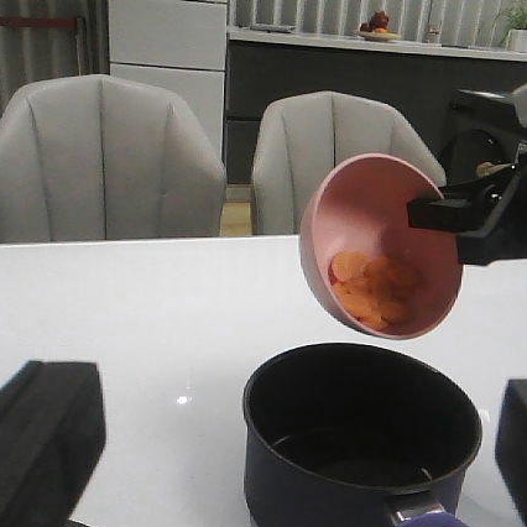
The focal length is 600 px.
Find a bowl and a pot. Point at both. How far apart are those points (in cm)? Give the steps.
Bowl: at (355, 213), depth ≈ 47.0 cm
Pot: at (363, 438), depth ≈ 52.5 cm
Offset in the image plane ≈ 19.0 cm
Depth offset = 52.5 - 47.0 = 5.5 cm
Total distance = sqrt(offset in the image plane^2 + depth offset^2) = sqrt(19.0^2 + 5.5^2) = 19.8 cm
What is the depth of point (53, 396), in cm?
8.5
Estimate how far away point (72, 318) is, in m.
0.69
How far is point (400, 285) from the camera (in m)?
0.47
